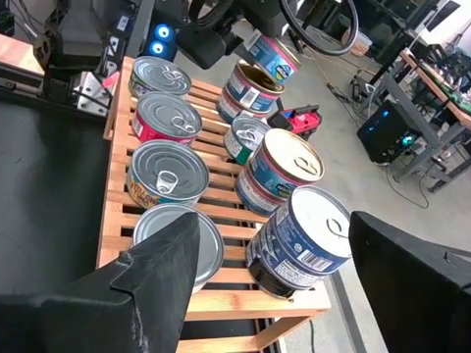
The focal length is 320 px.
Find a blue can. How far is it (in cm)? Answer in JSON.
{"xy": [299, 244], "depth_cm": 29.2}
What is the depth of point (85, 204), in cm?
49.5
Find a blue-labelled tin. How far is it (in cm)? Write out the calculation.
Pixel: (274, 57)
Edge pixels: (256, 40), (291, 75)
Size in the image = √((291 − 256)² + (75 − 40)²) = 49 px
True size ≈ 6.9 cm
Depth = focal length × true size / size in the image = 320 × 6.9 / 49 = 45.1 cm
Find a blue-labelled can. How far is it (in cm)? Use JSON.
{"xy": [287, 163], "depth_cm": 37.0}
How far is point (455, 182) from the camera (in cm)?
402.2
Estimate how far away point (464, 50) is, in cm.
378.2
